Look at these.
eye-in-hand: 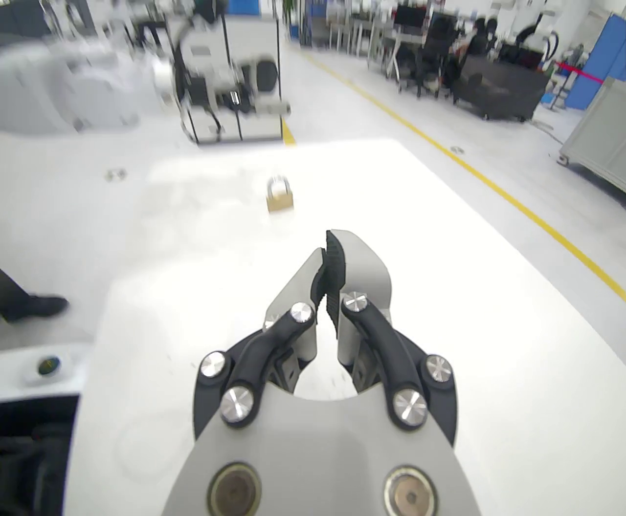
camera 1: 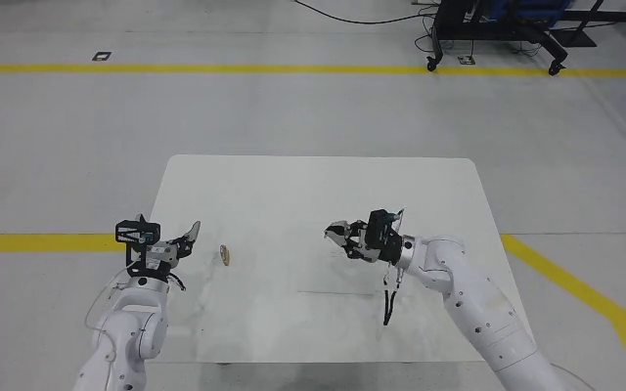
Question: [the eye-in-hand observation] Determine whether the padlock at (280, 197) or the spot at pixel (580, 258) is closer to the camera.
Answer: The padlock at (280, 197).

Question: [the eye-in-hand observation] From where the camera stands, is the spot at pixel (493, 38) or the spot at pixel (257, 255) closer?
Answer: The spot at pixel (257, 255).

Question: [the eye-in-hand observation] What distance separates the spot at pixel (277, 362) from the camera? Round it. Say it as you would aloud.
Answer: Seven centimetres.

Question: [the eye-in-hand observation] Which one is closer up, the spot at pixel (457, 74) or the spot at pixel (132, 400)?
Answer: The spot at pixel (132, 400).

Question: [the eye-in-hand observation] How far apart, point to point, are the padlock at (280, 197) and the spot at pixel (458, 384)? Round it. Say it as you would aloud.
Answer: Thirty-four centimetres.

